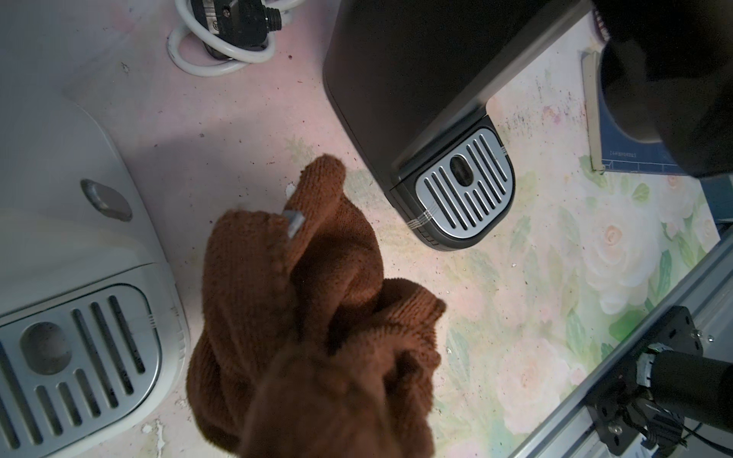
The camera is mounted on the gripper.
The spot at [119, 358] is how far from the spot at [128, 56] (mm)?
190 mm
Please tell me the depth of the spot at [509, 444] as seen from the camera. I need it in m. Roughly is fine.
0.25 m
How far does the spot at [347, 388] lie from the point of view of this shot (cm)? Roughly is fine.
6 cm
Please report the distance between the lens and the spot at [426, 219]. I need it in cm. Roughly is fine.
22 cm
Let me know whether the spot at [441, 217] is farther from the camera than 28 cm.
no
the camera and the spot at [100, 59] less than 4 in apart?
no
